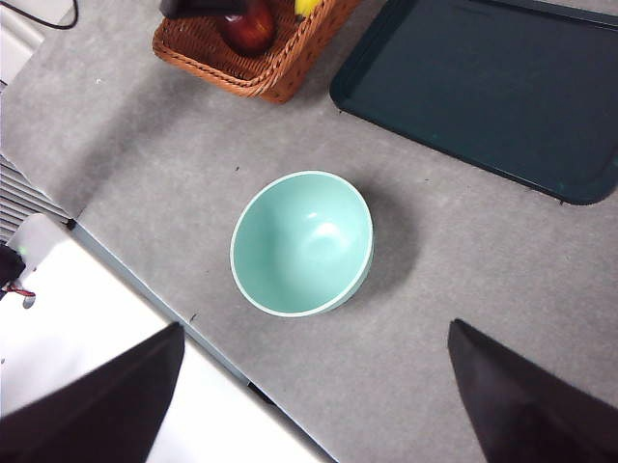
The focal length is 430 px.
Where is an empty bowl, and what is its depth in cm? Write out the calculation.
Pixel: (302, 243)
Edges: (301, 172), (301, 315)
Size in the image = 315 - 172 = 143 px
Real size ≈ 12.0 cm
Depth = focal length * real size / size in the image = 430 * 12.0 / 143 = 36.1 cm
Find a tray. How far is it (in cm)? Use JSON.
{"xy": [482, 87], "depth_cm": 38.2}
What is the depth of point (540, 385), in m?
0.085
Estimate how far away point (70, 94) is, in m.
0.618
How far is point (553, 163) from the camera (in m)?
0.337
